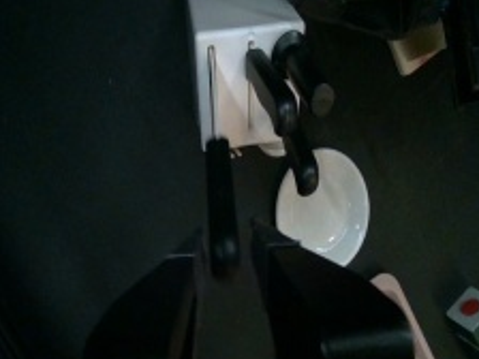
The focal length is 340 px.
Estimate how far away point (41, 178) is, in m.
0.32
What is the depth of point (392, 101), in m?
0.33
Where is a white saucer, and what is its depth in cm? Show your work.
Pixel: (332, 223)
Edge pixels: (283, 180), (367, 222)
Apparent span = √((367 - 283)² + (222 - 180)²) = 94 px
Actual span ≈ 9.2 cm
Depth = focal length · actual span / apparent span = 340 · 9.2 / 94 = 33.3 cm
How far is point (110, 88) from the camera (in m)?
0.32
